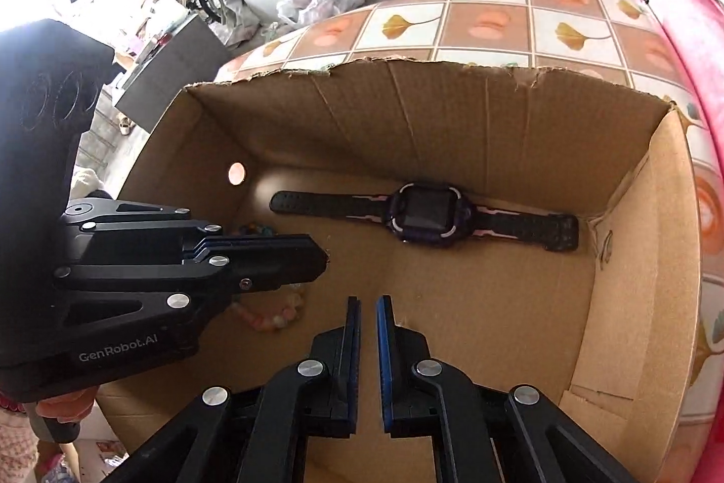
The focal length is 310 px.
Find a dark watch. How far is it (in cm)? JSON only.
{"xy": [425, 213], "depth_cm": 19.5}
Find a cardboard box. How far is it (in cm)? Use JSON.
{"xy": [596, 325], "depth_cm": 13.2}
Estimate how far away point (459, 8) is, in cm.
28.9
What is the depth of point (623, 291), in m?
0.107
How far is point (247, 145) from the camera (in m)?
0.253
